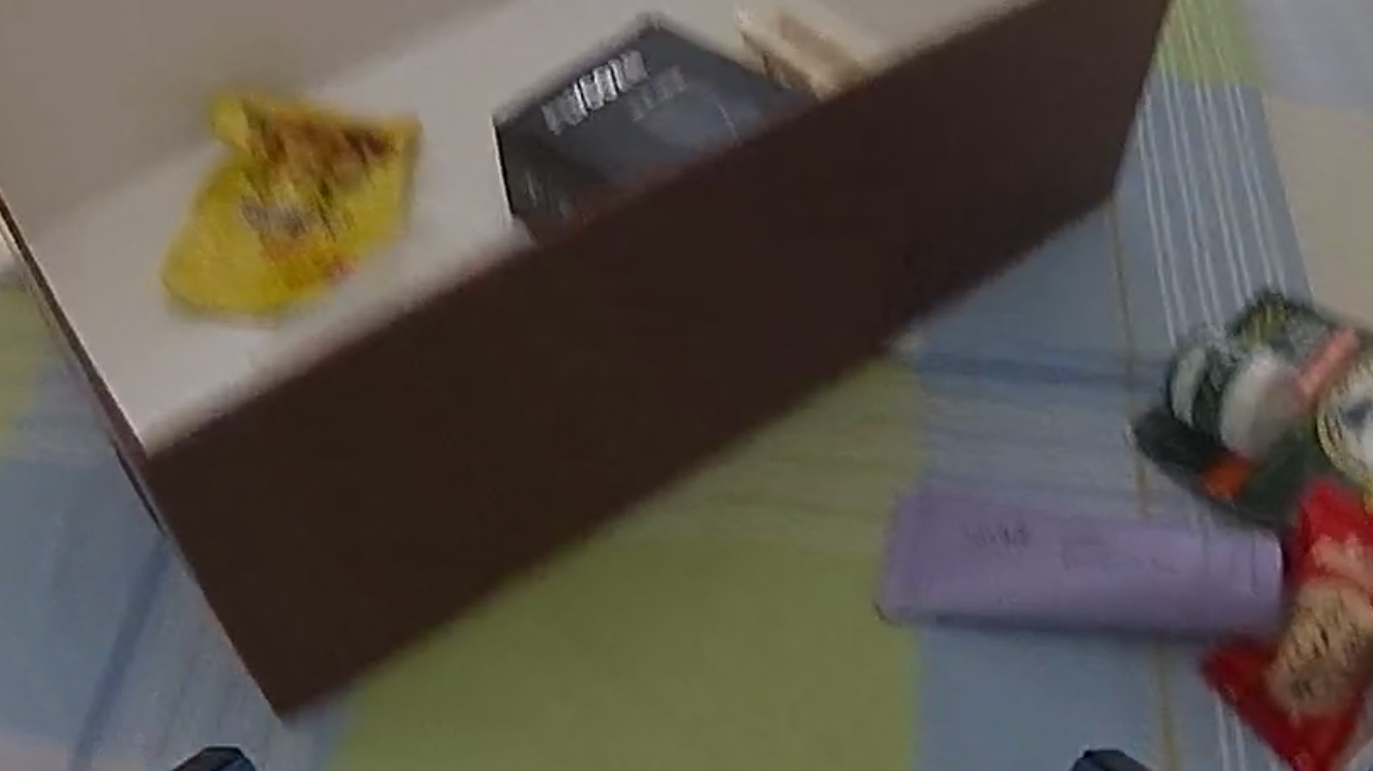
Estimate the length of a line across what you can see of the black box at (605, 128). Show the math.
Real size ≈ 9.1 cm
Endpoints: (503, 185), (735, 57)
Apparent size = √((735 - 503)² + (185 - 57)²) = 265 px
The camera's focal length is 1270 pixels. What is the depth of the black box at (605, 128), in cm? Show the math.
Distance = focal length · real size / apparent size = 1270 · 9.1 / 265 = 43.6 cm
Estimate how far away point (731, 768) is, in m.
0.322
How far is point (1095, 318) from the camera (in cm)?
41.9
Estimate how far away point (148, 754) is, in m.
0.317
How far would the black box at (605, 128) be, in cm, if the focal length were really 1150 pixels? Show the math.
Distance = focal length · real size / apparent size = 1150 · 9.1 / 265 = 39.5 cm
